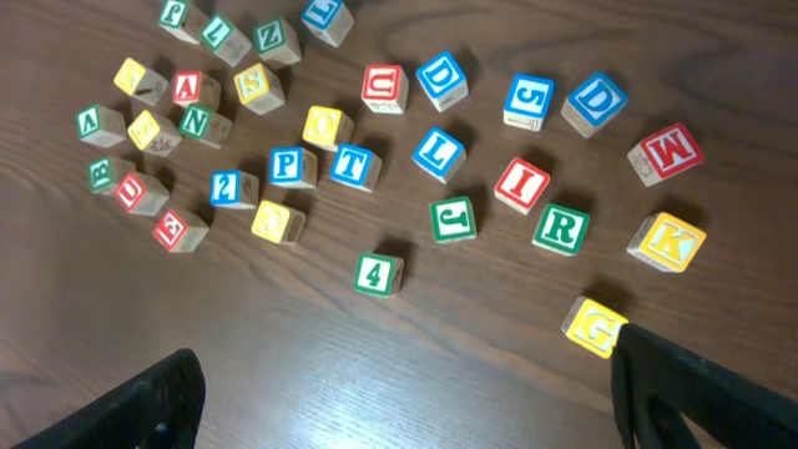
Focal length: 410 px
Lining the jaws up with the yellow-topped cube @ (328, 125) requires a translation of 0.057 m to the left and 0.005 m up.
Along the gripper's pointing direction, the red-edged block @ (521, 185) lies ahead of the fingertips by 0.206 m.
The depth of the yellow-faced cube @ (591, 324) is 0.270 m.
The forward offset of the yellow-topped cube @ (328, 125) from the gripper's fingertips along the approach axis is 0.269 m.
